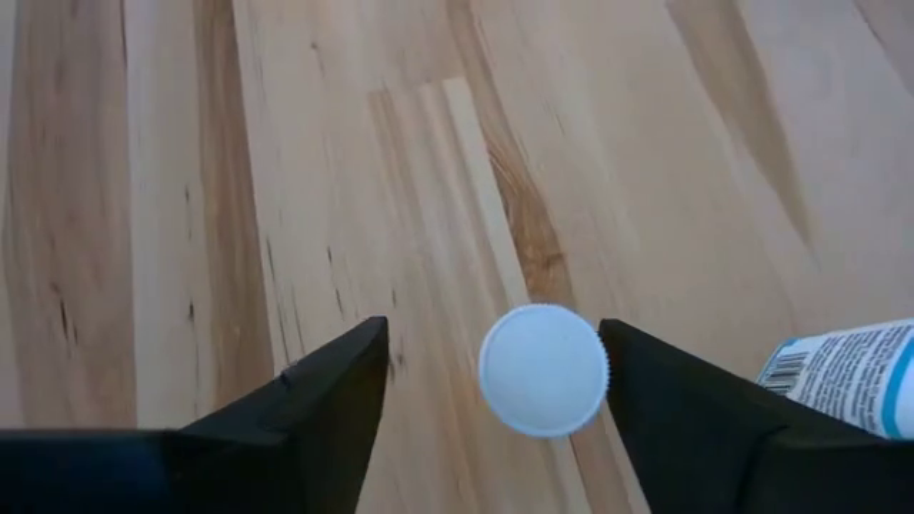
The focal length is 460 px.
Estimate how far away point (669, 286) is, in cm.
17.2
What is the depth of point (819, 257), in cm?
17.7
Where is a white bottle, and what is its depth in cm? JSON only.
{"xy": [843, 371], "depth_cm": 12.1}
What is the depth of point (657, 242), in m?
0.177
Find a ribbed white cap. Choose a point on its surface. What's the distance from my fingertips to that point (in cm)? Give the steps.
Where the fingertips would meet: pixel (503, 341), depth ≈ 11.0 cm
Ribbed white cap: pixel (544, 361), depth ≈ 9.2 cm
Forward = object depth - fingertip depth = 9.2 - 11.0 = -1.8 cm
Right of the fingertips ≈ 0.7 cm
Down from the fingertips ≈ 0.1 cm
Total distance = √(forward² + right² + down²) = √((-1.8)² + 0.7² + 0.1²) = 1.9 cm
